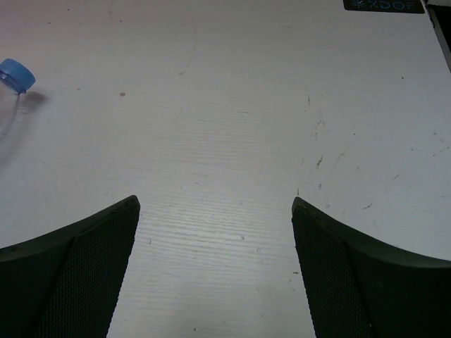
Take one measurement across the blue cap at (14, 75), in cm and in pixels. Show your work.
Physical size ≈ 2.6 cm
Edge pixels: (7, 85), (23, 65)
Size in the image = √((23 − 7)² + (85 − 65)²) = 26 px
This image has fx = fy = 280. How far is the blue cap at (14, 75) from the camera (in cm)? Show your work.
Distance = focal length × physical size / size in the image = 280 × 2.6 / 26 = 28.0 cm
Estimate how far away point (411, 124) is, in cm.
29.6
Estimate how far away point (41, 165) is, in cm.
27.9
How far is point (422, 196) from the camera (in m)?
0.258
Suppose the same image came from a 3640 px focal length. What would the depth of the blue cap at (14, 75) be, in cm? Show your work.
Distance = focal length × physical size / size in the image = 3640 × 2.6 / 26 = 364.0 cm
